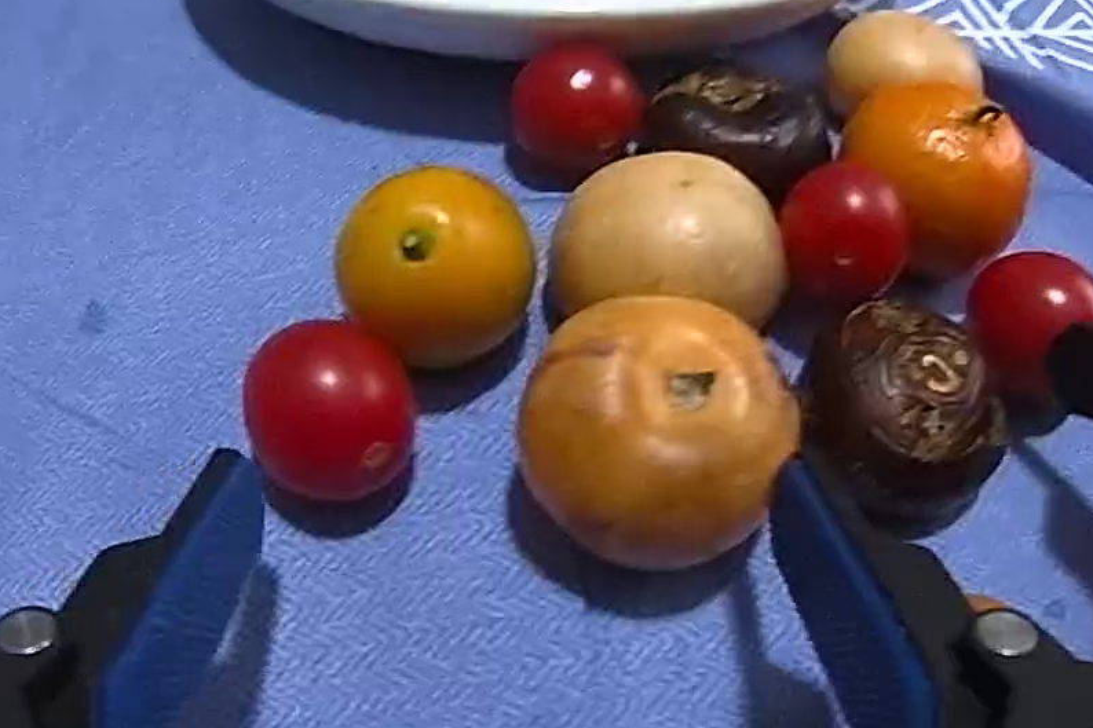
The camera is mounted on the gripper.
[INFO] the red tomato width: 2.8 centimeters
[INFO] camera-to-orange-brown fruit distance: 11.6 centimeters
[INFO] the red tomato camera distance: 12.7 centimeters
